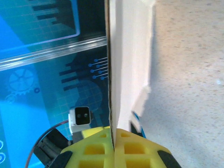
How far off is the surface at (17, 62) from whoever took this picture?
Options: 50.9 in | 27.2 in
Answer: 27.2 in
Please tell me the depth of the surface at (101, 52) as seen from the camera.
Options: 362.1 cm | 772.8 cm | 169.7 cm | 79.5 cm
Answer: 79.5 cm
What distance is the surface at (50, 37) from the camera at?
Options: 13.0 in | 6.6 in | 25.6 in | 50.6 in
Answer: 25.6 in
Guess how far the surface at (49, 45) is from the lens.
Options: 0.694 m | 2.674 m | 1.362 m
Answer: 0.694 m
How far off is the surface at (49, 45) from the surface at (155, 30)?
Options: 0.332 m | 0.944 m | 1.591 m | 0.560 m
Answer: 0.560 m
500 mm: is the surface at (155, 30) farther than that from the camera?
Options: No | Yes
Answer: No
